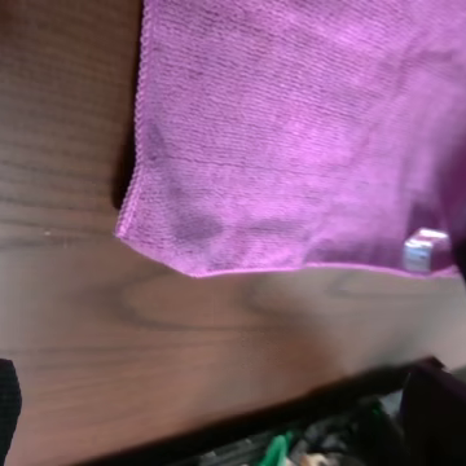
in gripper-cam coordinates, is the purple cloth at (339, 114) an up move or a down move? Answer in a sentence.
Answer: Nudge it up.
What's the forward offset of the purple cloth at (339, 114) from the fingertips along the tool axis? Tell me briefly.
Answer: Something like 6.2 inches.
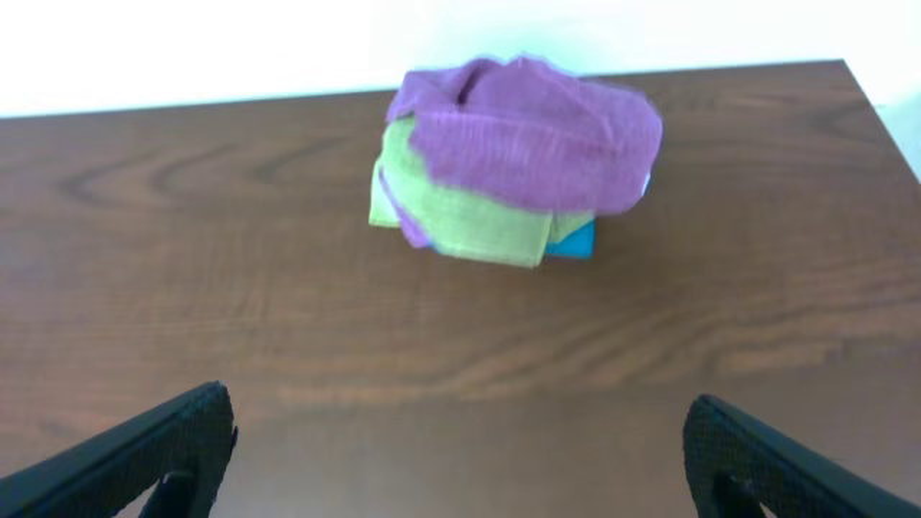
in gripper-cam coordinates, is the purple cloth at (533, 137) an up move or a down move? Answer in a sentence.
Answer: Nudge it up.
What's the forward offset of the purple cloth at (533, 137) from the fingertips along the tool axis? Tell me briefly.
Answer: Something like 10.2 inches.
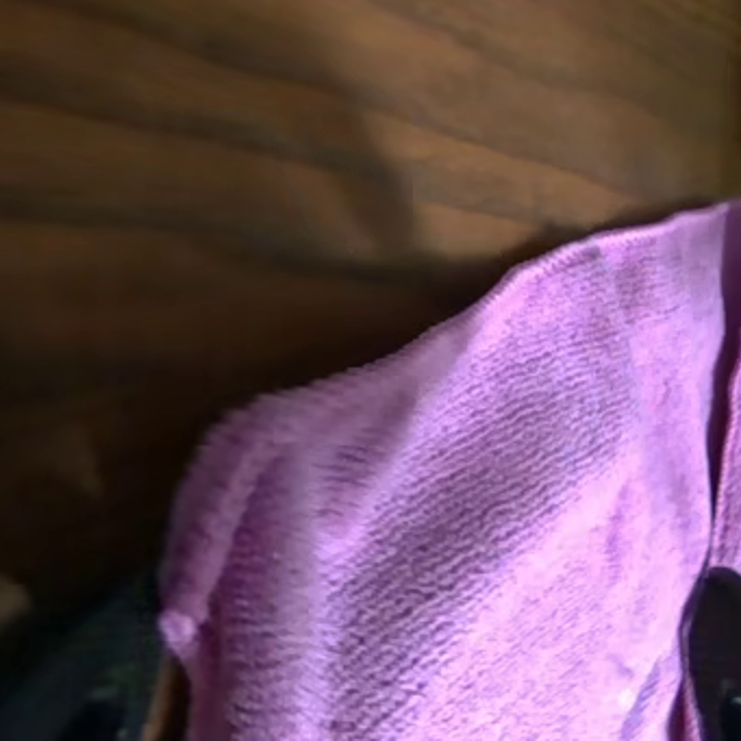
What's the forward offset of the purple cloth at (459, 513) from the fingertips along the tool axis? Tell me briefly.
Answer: Something like 1.4 inches.
